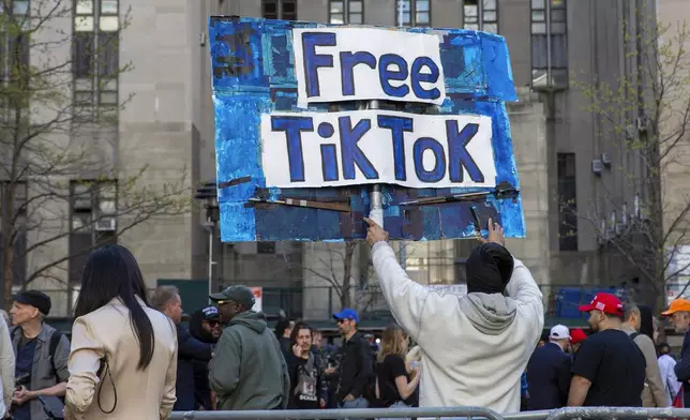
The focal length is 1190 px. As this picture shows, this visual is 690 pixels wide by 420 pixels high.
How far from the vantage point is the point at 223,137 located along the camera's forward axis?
27.4ft

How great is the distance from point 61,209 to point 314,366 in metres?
20.3

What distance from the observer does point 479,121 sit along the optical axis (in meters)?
8.97

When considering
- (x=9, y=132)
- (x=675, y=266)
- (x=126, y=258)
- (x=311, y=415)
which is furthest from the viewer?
(x=675, y=266)

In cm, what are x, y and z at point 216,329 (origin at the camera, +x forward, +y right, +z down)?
(1169, -125, 117)

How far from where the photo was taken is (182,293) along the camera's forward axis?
3109 cm

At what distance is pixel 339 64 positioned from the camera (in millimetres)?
8680

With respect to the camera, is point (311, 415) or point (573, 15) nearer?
point (311, 415)

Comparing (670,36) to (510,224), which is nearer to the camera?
(510,224)

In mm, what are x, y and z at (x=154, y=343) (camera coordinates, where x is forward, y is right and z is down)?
(5715, -911, 639)

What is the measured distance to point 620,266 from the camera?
41.2 meters

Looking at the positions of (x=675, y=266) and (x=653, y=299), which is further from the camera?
(x=653, y=299)

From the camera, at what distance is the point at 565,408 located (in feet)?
21.9

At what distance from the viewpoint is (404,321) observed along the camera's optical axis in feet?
20.9

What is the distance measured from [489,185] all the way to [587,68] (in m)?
36.0

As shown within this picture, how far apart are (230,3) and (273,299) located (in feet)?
36.2

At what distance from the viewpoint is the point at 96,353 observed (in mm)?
5508

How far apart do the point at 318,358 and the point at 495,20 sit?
30.7 m

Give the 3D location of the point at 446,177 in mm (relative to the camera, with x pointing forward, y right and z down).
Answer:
(8633, 732, -236)

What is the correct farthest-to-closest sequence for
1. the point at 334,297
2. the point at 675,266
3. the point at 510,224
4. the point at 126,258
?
1. the point at 334,297
2. the point at 675,266
3. the point at 510,224
4. the point at 126,258

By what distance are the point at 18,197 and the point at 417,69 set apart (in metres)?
27.4

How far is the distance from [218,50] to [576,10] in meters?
37.1

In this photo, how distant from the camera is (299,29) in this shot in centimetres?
881
